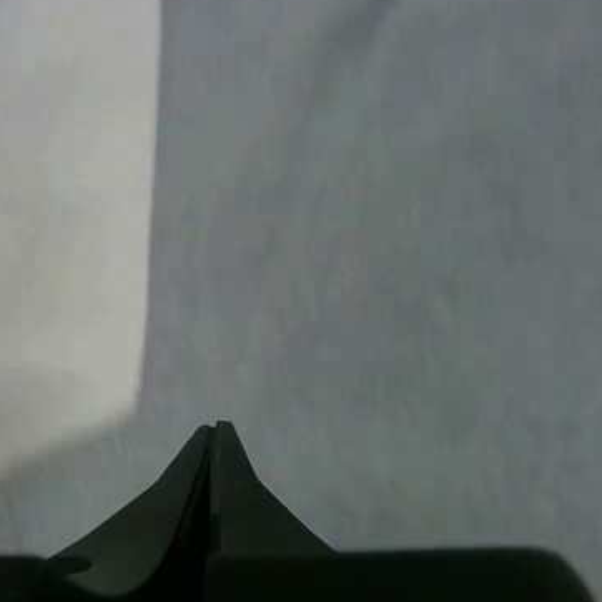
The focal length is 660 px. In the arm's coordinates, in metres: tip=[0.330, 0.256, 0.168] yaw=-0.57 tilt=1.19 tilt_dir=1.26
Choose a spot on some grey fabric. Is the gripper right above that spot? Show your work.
Grey fabric: pixel (458, 260)
Spot straight below the gripper: (421, 468)
Offset right in the image ≈ 0.023 m
Offset up in the image ≈ 0.083 m
Image right, in the arm's axes = (cos(yaw), sin(yaw)) = (cos(-0.57), sin(-0.57)) = (0.842, -0.540)
Image up, in the arm's axes = (-sin(yaw), cos(yaw)) = (0.540, 0.842)
Move = offset right · image right + offset up · image up = 0.023 · (0.842, -0.540) + 0.083 · (0.540, 0.842) = (0.064, 0.057) m
Goal = tip + move = (0.330, 0.256) + (0.064, 0.057) = (0.394, 0.313) m
Distance to move = √(0.064² + 0.057²) = 0.086 m
Lined up (within 0.02 m)? 0.086 ≥ 0.02, so no
